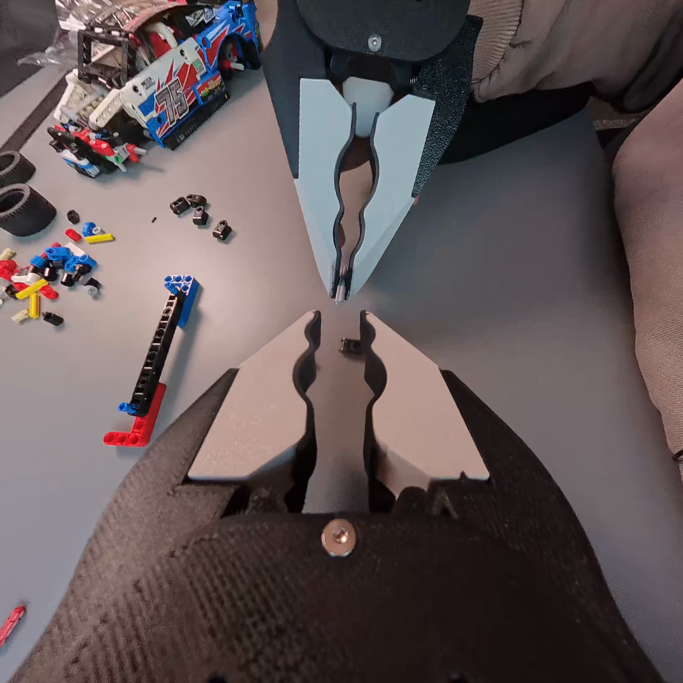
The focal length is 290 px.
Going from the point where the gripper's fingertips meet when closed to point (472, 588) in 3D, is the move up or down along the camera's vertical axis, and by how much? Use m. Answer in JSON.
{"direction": "down", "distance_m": 0.053}

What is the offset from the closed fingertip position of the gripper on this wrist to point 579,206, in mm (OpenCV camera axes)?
(173, -83, 56)

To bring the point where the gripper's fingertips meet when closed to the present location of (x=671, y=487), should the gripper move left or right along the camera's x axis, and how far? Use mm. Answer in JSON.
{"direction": "right", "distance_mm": 156}

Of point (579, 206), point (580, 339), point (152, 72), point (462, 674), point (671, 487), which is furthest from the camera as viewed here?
point (152, 72)

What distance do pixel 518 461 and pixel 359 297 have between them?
147 millimetres

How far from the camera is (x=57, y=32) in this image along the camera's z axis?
40.5 centimetres

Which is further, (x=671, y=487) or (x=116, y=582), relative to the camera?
(x=671, y=487)

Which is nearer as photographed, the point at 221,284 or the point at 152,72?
the point at 221,284

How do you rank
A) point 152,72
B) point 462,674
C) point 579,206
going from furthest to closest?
1. point 152,72
2. point 579,206
3. point 462,674

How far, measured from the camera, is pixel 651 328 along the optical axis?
145mm

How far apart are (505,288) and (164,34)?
380mm

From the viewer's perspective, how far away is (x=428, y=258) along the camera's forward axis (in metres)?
0.206

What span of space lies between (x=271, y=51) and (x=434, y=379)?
6.20 inches

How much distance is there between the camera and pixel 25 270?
235mm

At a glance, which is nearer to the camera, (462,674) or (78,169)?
(462,674)

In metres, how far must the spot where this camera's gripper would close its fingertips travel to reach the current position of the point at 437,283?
0.083

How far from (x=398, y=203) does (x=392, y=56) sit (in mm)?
58

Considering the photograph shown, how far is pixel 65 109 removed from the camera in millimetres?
270

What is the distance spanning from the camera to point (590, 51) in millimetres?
203

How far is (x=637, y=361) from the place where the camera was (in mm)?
160

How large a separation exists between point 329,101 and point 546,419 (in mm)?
193

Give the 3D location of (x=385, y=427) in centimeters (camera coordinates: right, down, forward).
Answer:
(1.2, 2.3, 7.5)

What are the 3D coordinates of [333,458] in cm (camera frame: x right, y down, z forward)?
(-0.4, 6.4, 15.8)

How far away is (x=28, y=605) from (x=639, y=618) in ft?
0.929

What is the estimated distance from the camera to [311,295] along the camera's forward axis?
0.667 ft

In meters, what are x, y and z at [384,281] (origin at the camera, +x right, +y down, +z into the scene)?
(0.030, -0.042, 0.202)

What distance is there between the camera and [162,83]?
27.1cm
